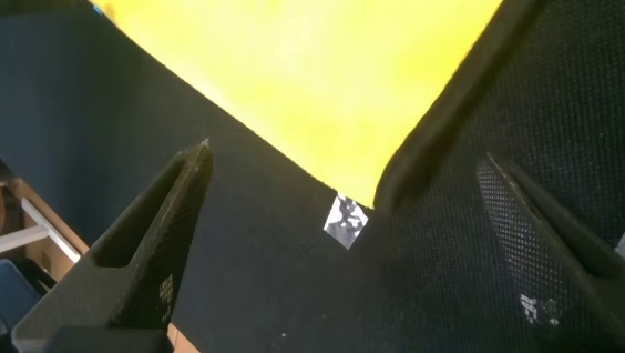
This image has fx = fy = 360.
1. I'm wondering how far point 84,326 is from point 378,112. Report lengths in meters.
0.125
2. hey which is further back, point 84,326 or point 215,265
point 215,265
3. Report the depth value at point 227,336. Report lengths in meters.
0.260
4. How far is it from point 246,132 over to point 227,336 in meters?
0.153
